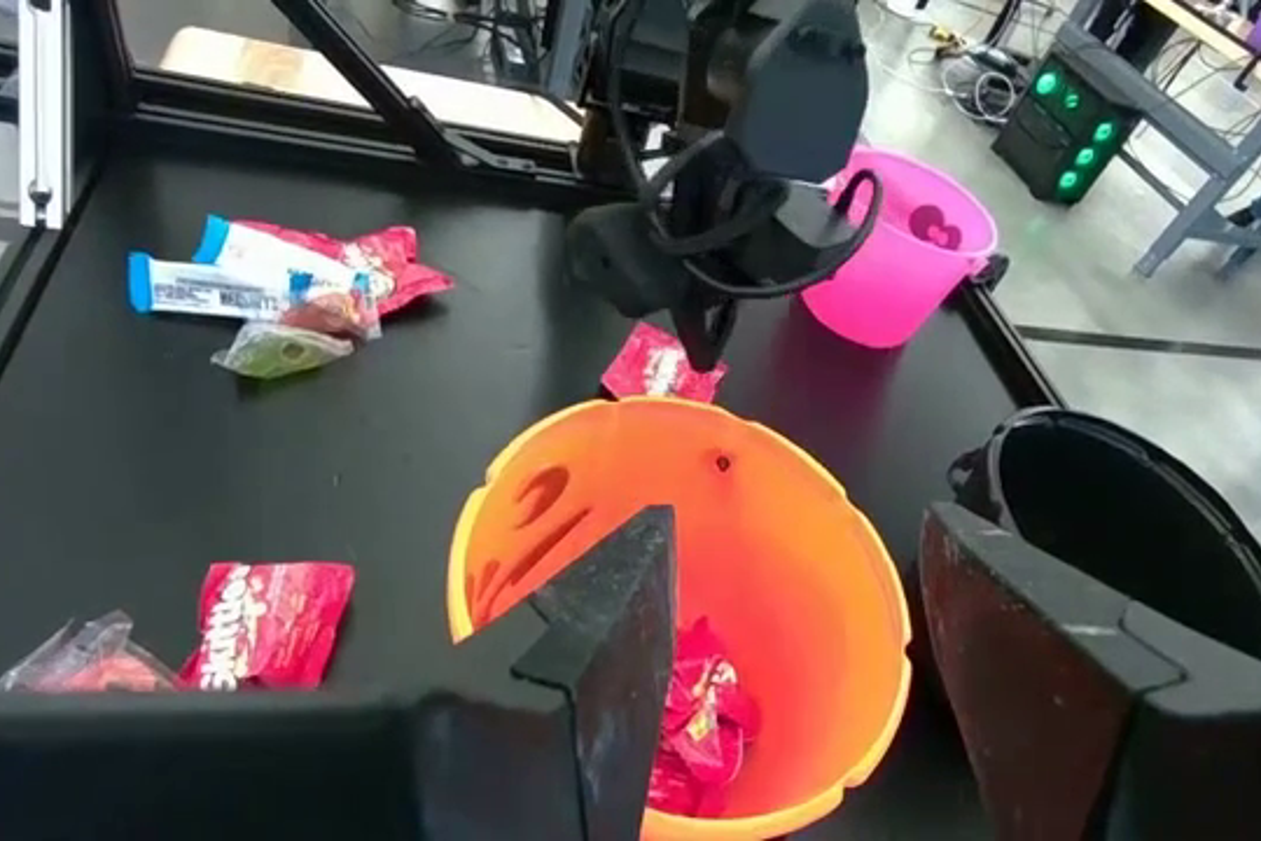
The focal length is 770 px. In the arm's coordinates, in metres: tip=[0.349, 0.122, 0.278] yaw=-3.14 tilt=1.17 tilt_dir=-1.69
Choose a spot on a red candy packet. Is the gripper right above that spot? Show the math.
Red candy packet: pixel (274, 603)
Spot straight below the gripper: below the image
Gap right in the image ~ -0.149 m
Gap up in the image ~ 0.112 m
Image right, in the arm's axes = (cos(yaw), sin(yaw)) = (cos(-3.14), sin(-3.14)) = (-1.000, -0.002)
Image up, in the arm's axes = (-sin(yaw), cos(yaw)) = (0.002, -1.000)
Move = gap right * image right + gap up * image up = -0.149 * (-1.000, -0.002) + 0.112 * (0.002, -1.000) = (0.149, -0.112) m
Target = tip + move = (0.349, 0.122) + (0.149, -0.112) = (0.498, 0.010) m
Distance to move = sqrt(0.149**2 + (-0.112)**2) = 0.186 m
Lined up (within 0.02 m)? 0.186 >= 0.02, so no
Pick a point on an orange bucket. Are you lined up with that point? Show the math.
Orange bucket: pixel (788, 575)
Spot straight below the gripper: below the image
Gap right in the image ~ 0.074 m
Gap up in the image ~ 0.143 m
Image right, in the arm's axes = (cos(yaw), sin(yaw)) = (cos(-3.14), sin(-3.14)) = (-1.000, -0.002)
Image up, in the arm's axes = (-sin(yaw), cos(yaw)) = (0.002, -1.000)
Move = gap right * image right + gap up * image up = 0.074 * (-1.000, -0.002) + 0.143 * (0.002, -1.000) = (-0.074, -0.143) m
Target = tip + move = (0.349, 0.122) + (-0.074, -0.143) = (0.275, -0.021) m
Distance to move = sqrt((-0.074)**2 + (-0.143)**2) = 0.161 m
Lined up (within 0.02 m)? 0.161 >= 0.02, so no
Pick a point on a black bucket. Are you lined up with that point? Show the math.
Black bucket: pixel (1068, 480)
Spot straight below the gripper: below the image
Gap right in the image ~ 0.264 m
Gap up in the image ~ 0.249 m
Image right, in the arm's axes = (cos(yaw), sin(yaw)) = (cos(-3.14), sin(-3.14)) = (-1.000, -0.002)
Image up, in the arm's axes = (-sin(yaw), cos(yaw)) = (0.002, -1.000)
Move = gap right * image right + gap up * image up = 0.264 * (-1.000, -0.002) + 0.249 * (0.002, -1.000) = (-0.264, -0.250) m
Target = tip + move = (0.349, 0.122) + (-0.264, -0.250) = (0.085, -0.128) m
Distance to move = sqrt((-0.264)**2 + (-0.250)**2) = 0.364 m
Lined up (within 0.02 m)? 0.364 >= 0.02, so no
